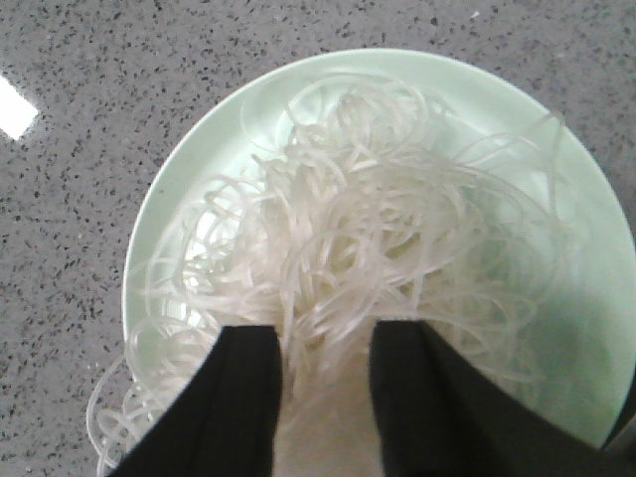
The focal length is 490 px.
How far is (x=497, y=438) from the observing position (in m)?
0.07

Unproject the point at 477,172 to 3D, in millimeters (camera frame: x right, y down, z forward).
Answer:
(60, -20, 182)

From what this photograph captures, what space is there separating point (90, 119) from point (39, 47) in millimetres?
44

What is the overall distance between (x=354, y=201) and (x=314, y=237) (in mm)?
18

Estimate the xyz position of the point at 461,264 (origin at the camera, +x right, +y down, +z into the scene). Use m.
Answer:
(0.048, 0.013, 0.162)

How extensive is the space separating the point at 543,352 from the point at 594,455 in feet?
0.40

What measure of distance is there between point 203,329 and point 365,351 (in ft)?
0.20

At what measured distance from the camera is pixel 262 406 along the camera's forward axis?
0.08 metres

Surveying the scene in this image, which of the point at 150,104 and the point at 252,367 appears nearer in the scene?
the point at 252,367

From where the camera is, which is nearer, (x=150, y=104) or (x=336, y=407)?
(x=336, y=407)

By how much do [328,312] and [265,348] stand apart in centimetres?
3.9

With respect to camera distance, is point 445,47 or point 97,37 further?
point 97,37

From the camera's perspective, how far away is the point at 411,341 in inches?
3.92

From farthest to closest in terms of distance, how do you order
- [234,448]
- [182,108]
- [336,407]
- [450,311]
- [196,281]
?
1. [182,108]
2. [196,281]
3. [450,311]
4. [336,407]
5. [234,448]

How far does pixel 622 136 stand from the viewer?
0.19 metres

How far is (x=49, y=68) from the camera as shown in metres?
0.22

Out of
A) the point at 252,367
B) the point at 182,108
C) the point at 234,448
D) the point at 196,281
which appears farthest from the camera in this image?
the point at 182,108

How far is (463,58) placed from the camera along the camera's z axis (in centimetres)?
19.7

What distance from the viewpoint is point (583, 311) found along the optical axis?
17.5 centimetres

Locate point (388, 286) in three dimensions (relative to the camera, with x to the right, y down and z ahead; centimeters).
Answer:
(2.1, 1.7, 13.9)

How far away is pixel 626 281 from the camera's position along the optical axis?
0.17 meters

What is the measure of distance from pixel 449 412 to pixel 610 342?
0.384ft

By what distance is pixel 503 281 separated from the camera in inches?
7.05
